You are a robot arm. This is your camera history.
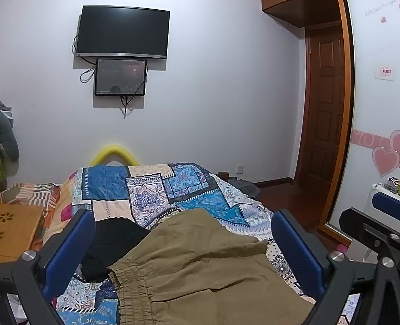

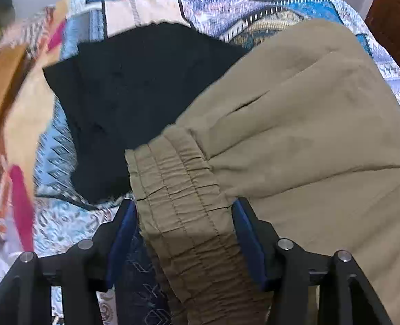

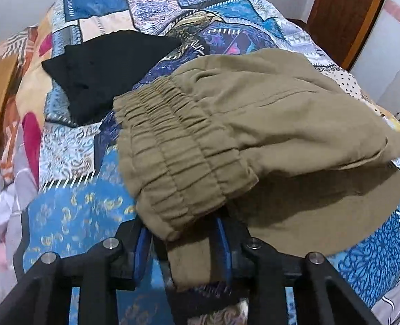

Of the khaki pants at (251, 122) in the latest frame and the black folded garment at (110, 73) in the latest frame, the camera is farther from the black folded garment.
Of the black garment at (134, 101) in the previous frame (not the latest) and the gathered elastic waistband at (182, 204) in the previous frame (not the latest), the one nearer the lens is the gathered elastic waistband.
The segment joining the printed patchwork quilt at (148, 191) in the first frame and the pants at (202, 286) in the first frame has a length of 2 feet.
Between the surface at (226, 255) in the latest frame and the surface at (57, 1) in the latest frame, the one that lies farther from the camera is the surface at (57, 1) in the latest frame.
